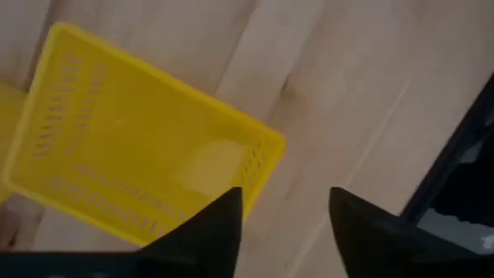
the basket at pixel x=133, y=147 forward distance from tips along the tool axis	11.4 centimetres
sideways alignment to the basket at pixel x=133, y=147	Left by 11.9 centimetres
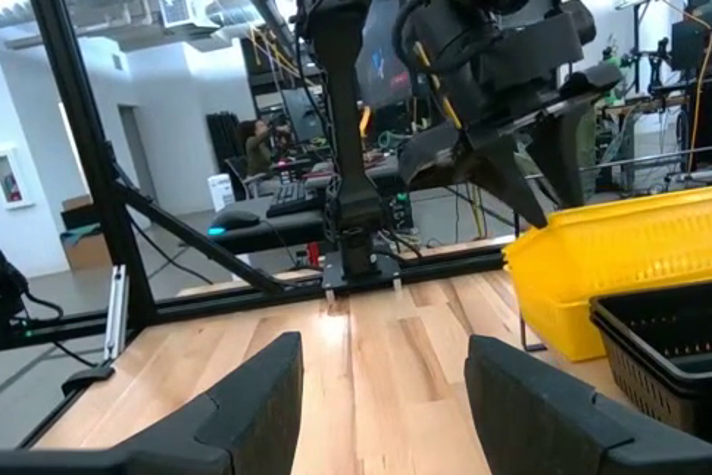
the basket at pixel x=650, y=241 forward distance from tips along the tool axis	25.6 centimetres
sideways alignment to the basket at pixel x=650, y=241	Right by 22.4 centimetres
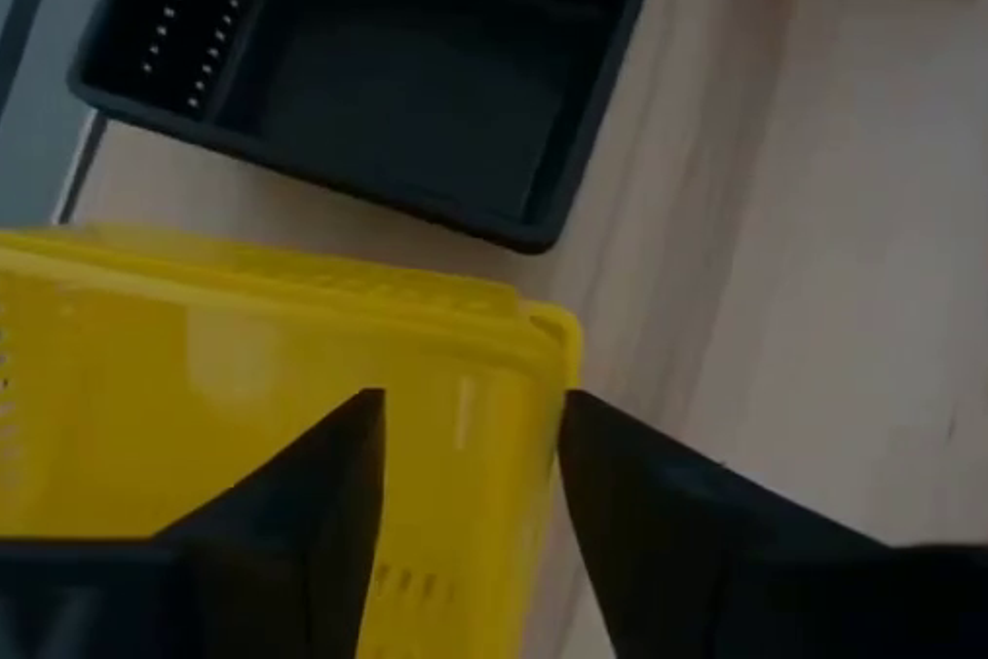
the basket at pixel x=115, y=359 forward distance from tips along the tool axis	7.0 centimetres
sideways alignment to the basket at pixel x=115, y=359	Left by 10.0 centimetres
